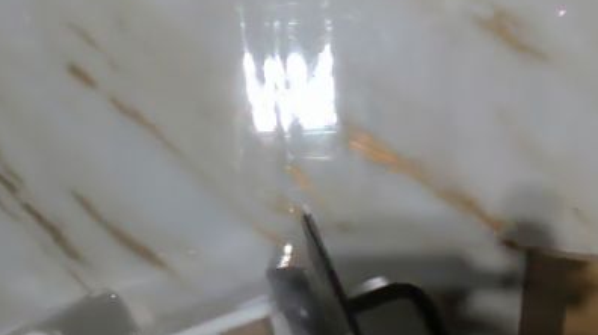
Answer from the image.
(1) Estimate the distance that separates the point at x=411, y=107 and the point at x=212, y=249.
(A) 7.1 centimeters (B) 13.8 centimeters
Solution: B
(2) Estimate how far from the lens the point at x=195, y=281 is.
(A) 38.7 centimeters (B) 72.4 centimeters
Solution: A
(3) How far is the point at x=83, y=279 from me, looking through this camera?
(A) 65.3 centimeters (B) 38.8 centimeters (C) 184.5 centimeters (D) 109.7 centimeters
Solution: B
